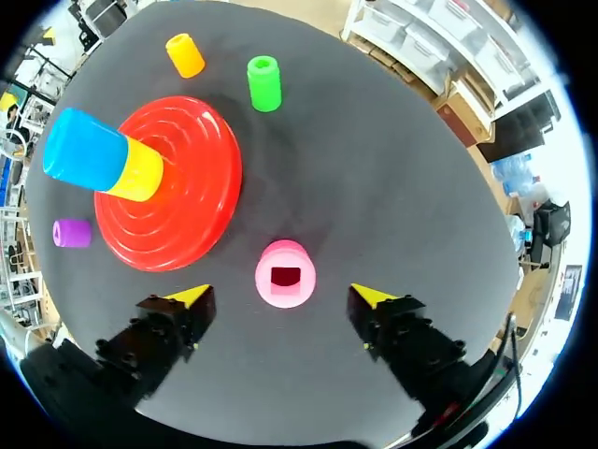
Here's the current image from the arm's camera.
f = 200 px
- Please tell me the depth of the pink plastic cylinder near (285,273) as seen from the camera.
- approximately 11.3 cm
- whether the point at (141,128) is farther from the viewer than the point at (181,336)
True or false?
- true
- What's the spatial distance between the point at (419,243) and the pink plastic cylinder near (285,273)?
- approximately 13.8 cm
- From the camera, how far is the point at (272,60)?
- approximately 11.0 cm
- the camera and the point at (345,296) less than 7 cm apart? True or false?
- false
- Depth of the point at (419,243) from the viewer?
- approximately 16.1 cm
- Does the gap between the lens and the point at (348,253) exceed 6 cm? True or false?
- true
- Depth estimate for the point at (196,119), please.
- approximately 14.0 cm
